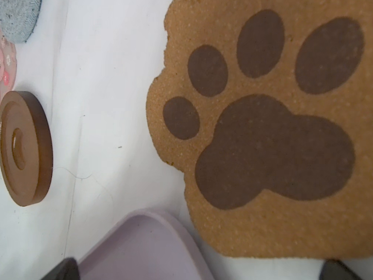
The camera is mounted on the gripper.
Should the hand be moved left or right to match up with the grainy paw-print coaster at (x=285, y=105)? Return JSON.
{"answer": "right"}
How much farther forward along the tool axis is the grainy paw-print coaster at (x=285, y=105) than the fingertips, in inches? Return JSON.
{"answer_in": 1.1}
